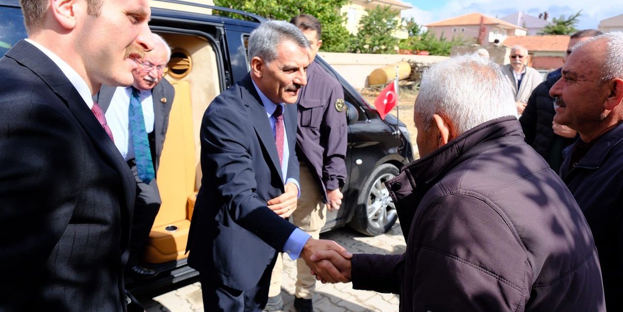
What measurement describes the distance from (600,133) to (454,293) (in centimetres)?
147

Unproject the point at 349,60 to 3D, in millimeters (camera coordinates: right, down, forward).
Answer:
(1744, -4344, 19328)

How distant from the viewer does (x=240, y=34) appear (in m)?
3.56

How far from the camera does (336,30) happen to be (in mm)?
20484

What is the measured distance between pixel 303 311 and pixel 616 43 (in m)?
2.80

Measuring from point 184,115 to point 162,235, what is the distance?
43.6 inches

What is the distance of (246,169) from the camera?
230cm

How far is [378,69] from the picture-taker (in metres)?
19.5

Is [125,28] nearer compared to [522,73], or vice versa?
[125,28]

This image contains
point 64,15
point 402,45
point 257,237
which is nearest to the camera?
point 64,15

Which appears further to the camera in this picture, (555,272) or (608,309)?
(608,309)

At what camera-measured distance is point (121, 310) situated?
4.85ft

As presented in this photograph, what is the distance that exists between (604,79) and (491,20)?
68.4 meters

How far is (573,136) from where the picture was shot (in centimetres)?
352

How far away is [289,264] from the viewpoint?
438 cm

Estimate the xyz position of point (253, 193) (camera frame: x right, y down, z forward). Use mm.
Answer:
(-317, 208, 2330)

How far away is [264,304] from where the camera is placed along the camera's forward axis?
274cm

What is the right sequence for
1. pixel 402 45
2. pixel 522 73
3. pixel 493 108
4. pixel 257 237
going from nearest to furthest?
pixel 493 108
pixel 257 237
pixel 522 73
pixel 402 45

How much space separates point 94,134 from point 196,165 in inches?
113

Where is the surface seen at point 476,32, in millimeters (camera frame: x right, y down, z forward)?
(24951, -18612, 64125)

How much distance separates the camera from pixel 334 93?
11.5ft

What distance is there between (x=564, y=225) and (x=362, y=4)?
39492mm

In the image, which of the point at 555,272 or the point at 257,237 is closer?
the point at 555,272
